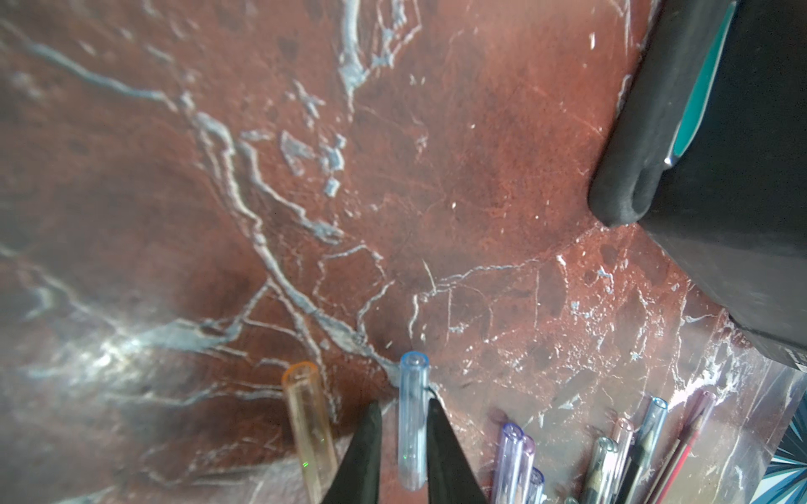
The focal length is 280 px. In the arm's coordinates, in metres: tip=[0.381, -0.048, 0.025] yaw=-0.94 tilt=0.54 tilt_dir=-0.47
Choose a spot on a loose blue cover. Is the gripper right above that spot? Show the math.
Loose blue cover: pixel (413, 419)
Spot straight below the gripper: (402, 409)
Offset right in the picture ≈ 0.004 m
Offset up in the picture ≈ -0.004 m
Picture right, in the arm's axes = (cos(yaw), sin(yaw)) = (cos(-0.94), sin(-0.94)) = (0.590, -0.808)
Picture up, in the arm's axes = (-sin(yaw), cos(yaw)) = (0.808, 0.590)
Move = offset right * picture right + offset up * picture up = 0.004 * (0.590, -0.808) + (-0.004) * (0.808, 0.590) = (-0.001, -0.006) m
Target = tip + move = (0.381, -0.048) + (-0.001, -0.006) = (0.380, -0.054) m
Distance to move = sqrt((-0.001)^2 + (-0.006)^2) = 0.006 m
Lined up (within 0.02 m)? 0.006 < 0.02, so yes
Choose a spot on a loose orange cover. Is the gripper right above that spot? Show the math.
Loose orange cover: pixel (308, 419)
Spot straight below the gripper: (402, 409)
Offset right in the picture ≈ -0.030 m
Offset up in the picture ≈ 0.008 m (measured in the arm's xy plane; from this camera angle, the point appears below the landing spot)
Picture right, in the arm's axes = (cos(yaw), sin(yaw)) = (cos(-0.94), sin(-0.94)) = (0.590, -0.808)
Picture up, in the arm's axes = (-sin(yaw), cos(yaw)) = (0.808, 0.590)
Move = offset right * picture right + offset up * picture up = -0.030 * (0.590, -0.808) + 0.008 * (0.808, 0.590) = (-0.011, 0.029) m
Target = tip + move = (0.381, -0.048) + (-0.011, 0.029) = (0.370, -0.019) m
Distance to move = sqrt((-0.011)^2 + 0.029^2) = 0.031 m
Lined up (within 0.02 m)? 0.031 >= 0.02, so no
